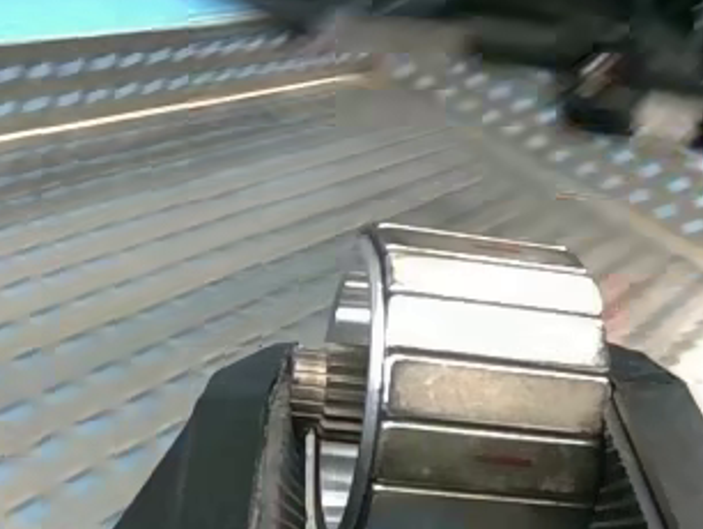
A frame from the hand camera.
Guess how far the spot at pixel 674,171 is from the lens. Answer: 42.1 centimetres.
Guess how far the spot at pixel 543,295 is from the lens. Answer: 9.1 centimetres.
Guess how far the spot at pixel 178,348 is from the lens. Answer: 27.5 centimetres.
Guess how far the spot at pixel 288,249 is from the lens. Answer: 34.1 centimetres.
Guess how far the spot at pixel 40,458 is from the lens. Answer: 22.6 centimetres.
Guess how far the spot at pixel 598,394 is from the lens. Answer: 8.2 centimetres.
